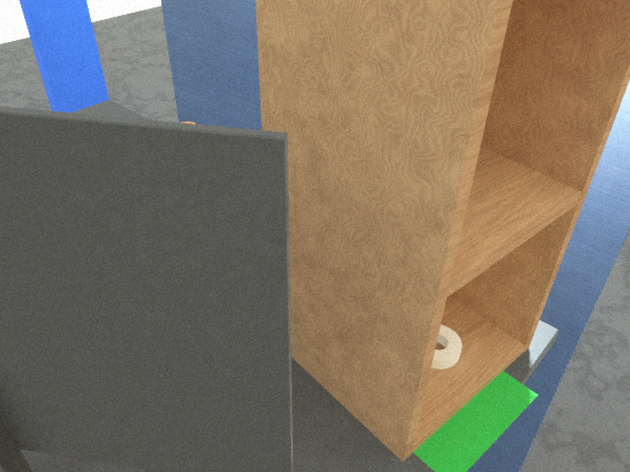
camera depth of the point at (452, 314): 88.6 cm
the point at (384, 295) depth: 59.0 cm
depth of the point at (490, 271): 83.1 cm
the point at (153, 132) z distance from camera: 31.1 cm
